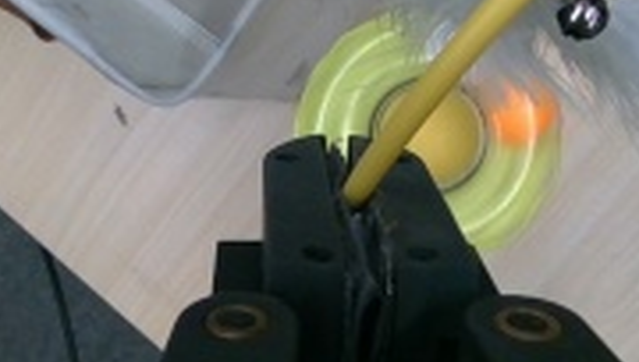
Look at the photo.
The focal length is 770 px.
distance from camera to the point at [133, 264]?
52.2 centimeters
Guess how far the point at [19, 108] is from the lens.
52.9 centimeters
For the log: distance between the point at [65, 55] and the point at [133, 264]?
15.1 centimeters
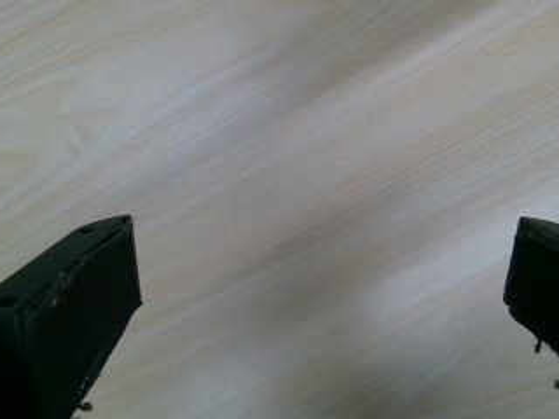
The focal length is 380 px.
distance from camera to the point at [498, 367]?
14.8 centimeters
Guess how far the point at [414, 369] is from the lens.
15.0 centimeters
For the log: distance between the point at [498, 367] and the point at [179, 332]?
13.0 centimeters
